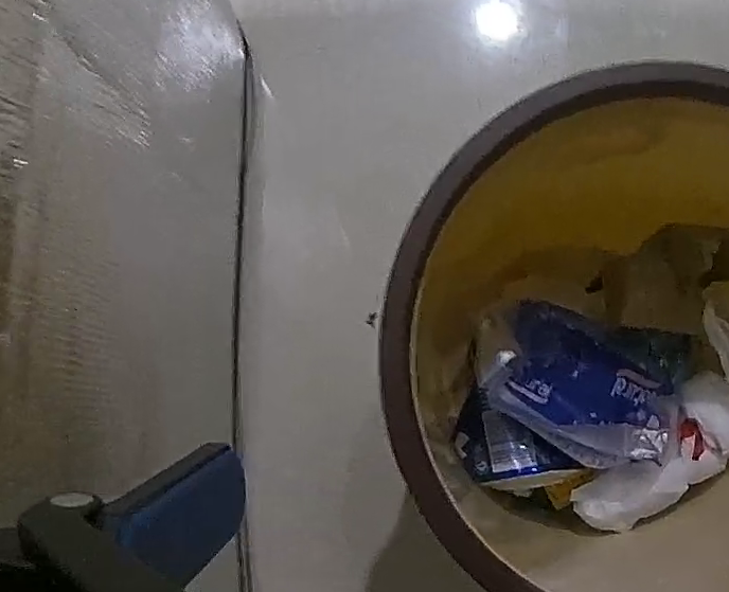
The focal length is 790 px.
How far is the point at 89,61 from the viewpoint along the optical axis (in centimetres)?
24.9

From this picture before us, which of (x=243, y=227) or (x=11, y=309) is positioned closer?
(x=11, y=309)

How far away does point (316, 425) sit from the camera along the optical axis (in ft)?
1.823

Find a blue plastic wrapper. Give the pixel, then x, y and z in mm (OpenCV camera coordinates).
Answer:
(582, 386), at (123, 52, 435)

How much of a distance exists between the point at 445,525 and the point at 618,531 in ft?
0.746

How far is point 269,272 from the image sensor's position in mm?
574

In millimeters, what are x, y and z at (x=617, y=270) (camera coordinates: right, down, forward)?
(149, -15, 450)

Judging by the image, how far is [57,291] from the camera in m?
0.233

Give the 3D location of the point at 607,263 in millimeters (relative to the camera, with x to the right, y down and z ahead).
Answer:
(145, -19, 458)

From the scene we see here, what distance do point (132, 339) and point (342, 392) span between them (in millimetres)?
265

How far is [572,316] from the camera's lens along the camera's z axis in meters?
0.451

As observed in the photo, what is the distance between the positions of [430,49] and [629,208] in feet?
0.807

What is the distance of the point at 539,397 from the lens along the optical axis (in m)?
0.433

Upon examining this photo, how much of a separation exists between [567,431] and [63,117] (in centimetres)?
31.5

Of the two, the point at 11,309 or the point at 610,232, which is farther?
the point at 610,232

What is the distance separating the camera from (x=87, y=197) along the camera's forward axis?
25.6 centimetres

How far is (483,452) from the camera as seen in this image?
46.1cm

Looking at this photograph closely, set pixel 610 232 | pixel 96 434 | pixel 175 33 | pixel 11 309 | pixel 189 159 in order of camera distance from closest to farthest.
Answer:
pixel 11 309
pixel 96 434
pixel 175 33
pixel 189 159
pixel 610 232
